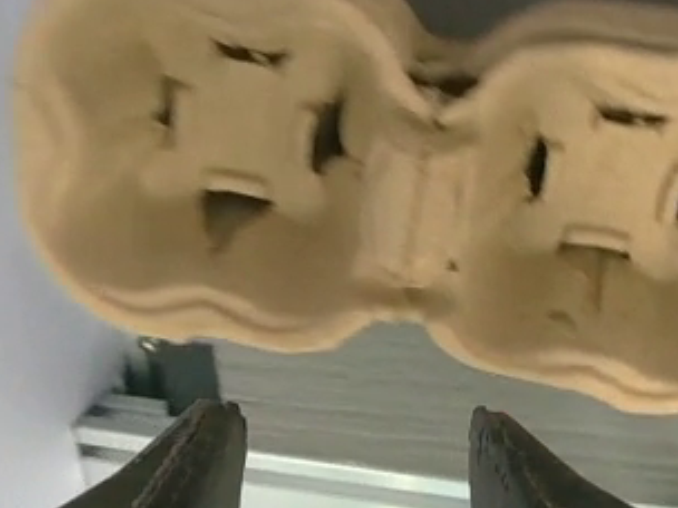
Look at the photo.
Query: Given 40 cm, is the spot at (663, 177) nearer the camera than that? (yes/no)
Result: Yes
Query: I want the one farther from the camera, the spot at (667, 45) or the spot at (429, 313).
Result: The spot at (429, 313)
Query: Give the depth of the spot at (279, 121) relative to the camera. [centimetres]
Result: 26.3 cm
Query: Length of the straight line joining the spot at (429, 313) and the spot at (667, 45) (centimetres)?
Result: 9.3 cm
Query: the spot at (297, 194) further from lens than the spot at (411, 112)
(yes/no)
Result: Yes
